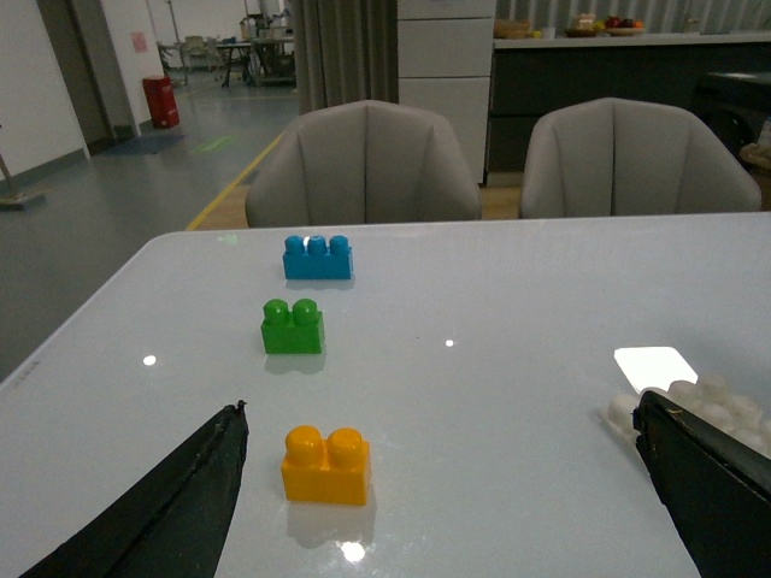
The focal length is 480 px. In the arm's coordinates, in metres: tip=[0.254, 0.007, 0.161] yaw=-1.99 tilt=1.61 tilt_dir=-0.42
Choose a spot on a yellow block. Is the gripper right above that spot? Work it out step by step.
Yellow block: at (327, 464)
Where the gripper would land: below the image
Offset right in the image ≈ -0.048 m
Offset up in the image ≈ 0.178 m
Image right, in the arm's axes = (cos(yaw), sin(yaw)) = (cos(-1.99), sin(-1.99)) = (-0.407, -0.913)
Image up, in the arm's axes = (-sin(yaw), cos(yaw)) = (0.913, -0.407)
Move = offset right × image right + offset up × image up = -0.048 × (-0.407, -0.913) + 0.178 × (0.913, -0.407) = (0.182, -0.029) m
Target = tip + move = (0.254, 0.007) + (0.182, -0.029) = (0.436, -0.022) m
Distance to move = √(0.182² + (-0.029)²) = 0.184 m
Lined up (within 0.02 m)? 0.184 ≥ 0.02, so no
